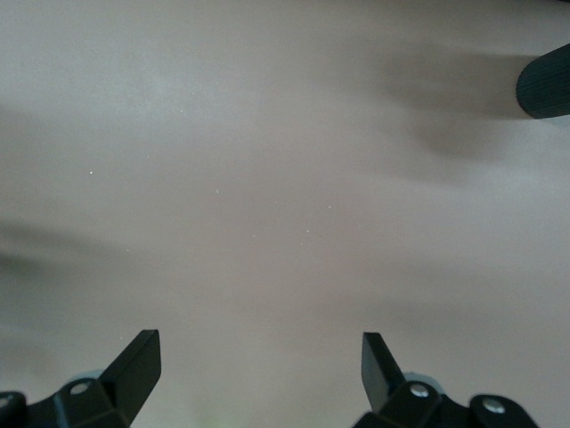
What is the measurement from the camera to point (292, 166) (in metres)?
0.57

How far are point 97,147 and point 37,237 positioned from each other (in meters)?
0.20

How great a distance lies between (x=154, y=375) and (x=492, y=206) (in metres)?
0.59

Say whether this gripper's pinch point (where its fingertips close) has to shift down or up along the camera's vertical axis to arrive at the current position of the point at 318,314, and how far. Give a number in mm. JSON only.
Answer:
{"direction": "down", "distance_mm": 117}

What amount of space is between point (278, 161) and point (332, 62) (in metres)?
0.18

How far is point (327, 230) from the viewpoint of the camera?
59.1 centimetres

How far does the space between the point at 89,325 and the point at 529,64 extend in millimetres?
867

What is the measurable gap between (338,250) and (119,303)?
0.41m

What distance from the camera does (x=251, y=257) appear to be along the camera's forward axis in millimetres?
604

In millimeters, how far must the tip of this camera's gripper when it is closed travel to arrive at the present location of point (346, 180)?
442

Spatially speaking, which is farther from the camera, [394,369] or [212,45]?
[212,45]

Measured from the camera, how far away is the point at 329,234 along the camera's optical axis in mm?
592

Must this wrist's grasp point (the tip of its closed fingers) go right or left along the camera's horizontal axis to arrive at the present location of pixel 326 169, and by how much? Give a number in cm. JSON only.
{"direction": "right", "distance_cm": 7.6}

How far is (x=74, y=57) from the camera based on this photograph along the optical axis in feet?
1.84

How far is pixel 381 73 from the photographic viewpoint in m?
0.55

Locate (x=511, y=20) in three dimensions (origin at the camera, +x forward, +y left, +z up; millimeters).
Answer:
(527, -346, 300)

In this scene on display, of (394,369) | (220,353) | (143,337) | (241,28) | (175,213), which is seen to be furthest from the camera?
(220,353)

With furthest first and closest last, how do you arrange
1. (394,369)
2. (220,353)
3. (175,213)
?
(220,353) → (175,213) → (394,369)

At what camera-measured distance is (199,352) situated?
0.64 m

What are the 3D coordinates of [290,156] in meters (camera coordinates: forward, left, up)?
(0.573, -0.006, 0.098)

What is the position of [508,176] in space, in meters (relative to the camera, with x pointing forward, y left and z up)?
(0.565, -0.365, 0.063)

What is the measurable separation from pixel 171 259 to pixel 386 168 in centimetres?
40.2

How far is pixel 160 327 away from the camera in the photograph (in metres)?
0.63

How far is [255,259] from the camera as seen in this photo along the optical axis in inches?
23.78

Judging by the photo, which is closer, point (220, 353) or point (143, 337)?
point (143, 337)

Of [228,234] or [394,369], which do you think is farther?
[228,234]

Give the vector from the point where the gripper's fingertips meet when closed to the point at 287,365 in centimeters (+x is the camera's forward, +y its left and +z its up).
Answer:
(47.2, -1.1, -21.7)
